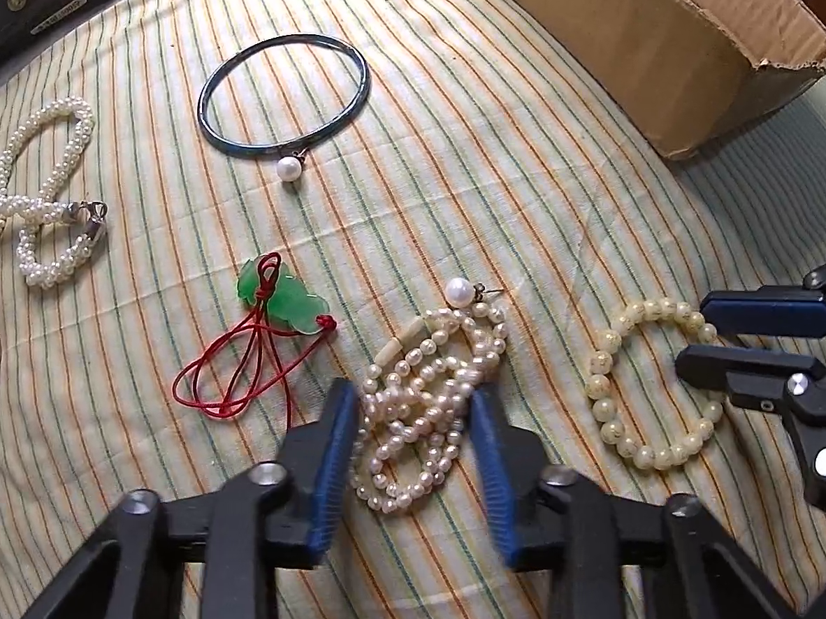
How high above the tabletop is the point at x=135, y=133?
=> 0.000 meters.
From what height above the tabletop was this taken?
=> 0.123 meters.
